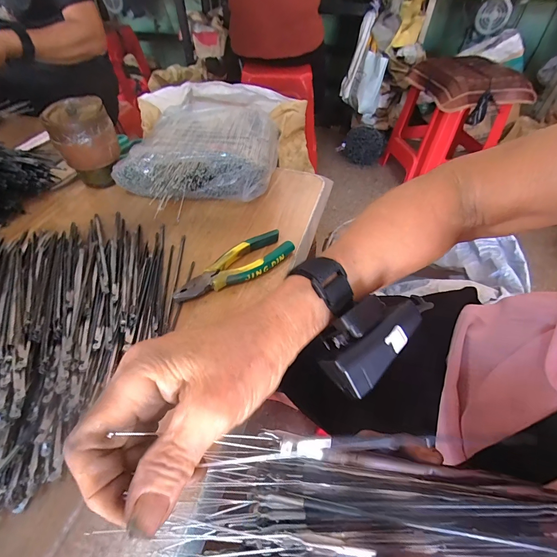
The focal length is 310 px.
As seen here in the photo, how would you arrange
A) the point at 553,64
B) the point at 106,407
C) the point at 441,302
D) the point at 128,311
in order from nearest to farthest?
the point at 106,407, the point at 128,311, the point at 441,302, the point at 553,64

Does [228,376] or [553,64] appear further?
[553,64]

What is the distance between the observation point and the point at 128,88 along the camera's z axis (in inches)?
88.12

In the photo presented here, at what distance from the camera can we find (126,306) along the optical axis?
32.8cm

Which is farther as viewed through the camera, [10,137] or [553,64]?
[553,64]

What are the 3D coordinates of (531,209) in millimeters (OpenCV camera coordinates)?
(184, -50, 224)

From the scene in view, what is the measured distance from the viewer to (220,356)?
15.0 centimetres

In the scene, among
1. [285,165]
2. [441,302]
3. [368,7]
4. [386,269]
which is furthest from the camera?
[368,7]

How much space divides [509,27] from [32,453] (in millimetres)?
2488

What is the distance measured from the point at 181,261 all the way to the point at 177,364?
0.271m

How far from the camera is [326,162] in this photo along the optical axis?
1.634 m

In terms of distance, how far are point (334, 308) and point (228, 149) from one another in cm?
34.1

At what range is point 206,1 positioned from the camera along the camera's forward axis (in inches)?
85.14

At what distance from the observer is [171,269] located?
38.8cm

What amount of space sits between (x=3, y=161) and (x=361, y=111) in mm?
1850

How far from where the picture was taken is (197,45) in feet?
6.846

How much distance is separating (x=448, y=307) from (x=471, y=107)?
4.211 feet

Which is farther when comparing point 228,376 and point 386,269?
point 386,269

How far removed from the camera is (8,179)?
448mm

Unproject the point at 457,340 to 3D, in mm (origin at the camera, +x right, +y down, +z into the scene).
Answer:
(192, 66, 330)

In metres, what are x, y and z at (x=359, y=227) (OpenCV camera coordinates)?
(0.060, -0.037, 0.227)

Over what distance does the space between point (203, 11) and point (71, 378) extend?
2731 millimetres

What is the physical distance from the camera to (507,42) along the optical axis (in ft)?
4.877
